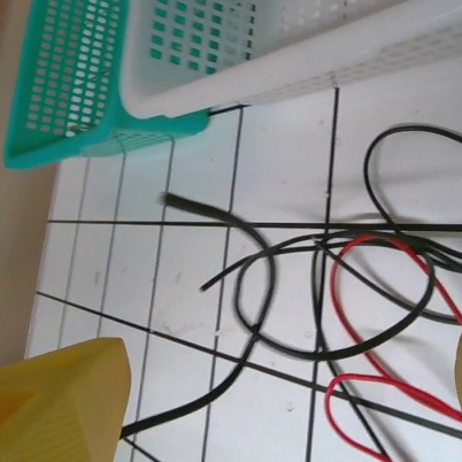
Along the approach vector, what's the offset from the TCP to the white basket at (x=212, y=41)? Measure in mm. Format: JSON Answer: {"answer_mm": 288}
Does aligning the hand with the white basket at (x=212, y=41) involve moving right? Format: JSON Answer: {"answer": false}
